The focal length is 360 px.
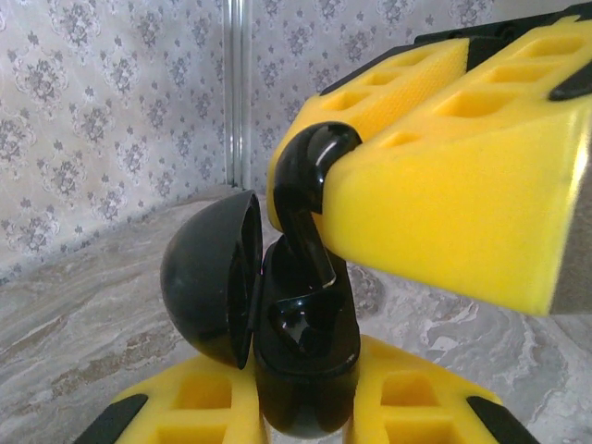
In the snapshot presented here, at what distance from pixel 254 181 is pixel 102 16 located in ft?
1.423

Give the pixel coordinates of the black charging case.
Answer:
[305,370]

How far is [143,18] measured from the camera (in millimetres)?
554

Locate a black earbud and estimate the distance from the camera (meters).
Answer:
(308, 180), 0.058 meters

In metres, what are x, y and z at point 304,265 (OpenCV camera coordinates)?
(0.001, 0.009, 0.074)

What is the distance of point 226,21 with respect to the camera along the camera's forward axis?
2.302 feet

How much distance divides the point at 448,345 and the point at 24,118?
578 mm

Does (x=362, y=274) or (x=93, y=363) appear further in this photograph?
(x=362, y=274)

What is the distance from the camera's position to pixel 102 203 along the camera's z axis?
0.570 meters

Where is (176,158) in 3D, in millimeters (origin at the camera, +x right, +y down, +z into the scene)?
(-236, -122, 689)

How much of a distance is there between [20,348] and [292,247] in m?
0.421

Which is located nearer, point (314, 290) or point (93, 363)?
point (314, 290)

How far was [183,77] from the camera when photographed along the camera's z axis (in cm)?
65.3

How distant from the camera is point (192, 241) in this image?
0.068m

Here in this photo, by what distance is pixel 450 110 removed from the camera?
6.2 centimetres

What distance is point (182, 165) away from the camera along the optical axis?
2.323ft

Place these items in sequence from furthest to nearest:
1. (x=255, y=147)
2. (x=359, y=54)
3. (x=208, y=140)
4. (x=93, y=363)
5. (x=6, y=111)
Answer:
(x=255, y=147)
(x=208, y=140)
(x=359, y=54)
(x=6, y=111)
(x=93, y=363)

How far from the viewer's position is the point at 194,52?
0.659 metres

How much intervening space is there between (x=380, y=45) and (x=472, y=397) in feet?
2.144
